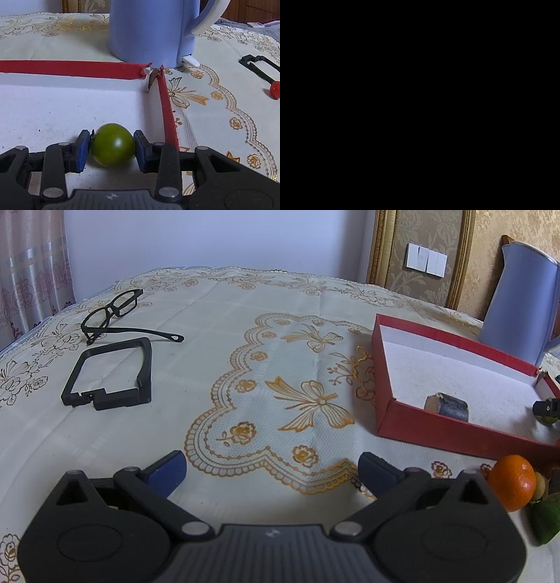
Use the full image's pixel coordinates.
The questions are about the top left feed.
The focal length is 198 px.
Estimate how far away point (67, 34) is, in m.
0.38
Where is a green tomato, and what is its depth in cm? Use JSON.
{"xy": [113, 145], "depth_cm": 12.1}
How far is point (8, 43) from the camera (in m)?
0.35
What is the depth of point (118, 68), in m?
0.21
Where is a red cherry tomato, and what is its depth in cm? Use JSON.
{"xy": [277, 89], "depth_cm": 21.7}
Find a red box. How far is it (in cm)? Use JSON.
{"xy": [45, 67], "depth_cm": 21.9}
